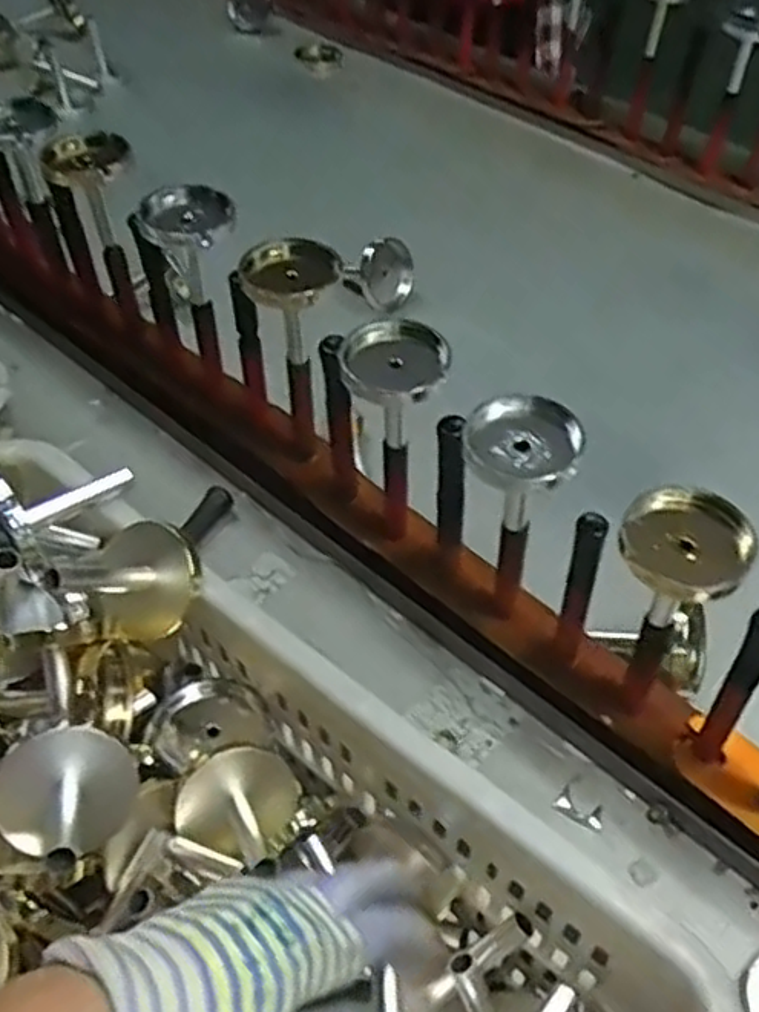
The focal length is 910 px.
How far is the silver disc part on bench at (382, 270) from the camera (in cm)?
89.4
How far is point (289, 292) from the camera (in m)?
0.60
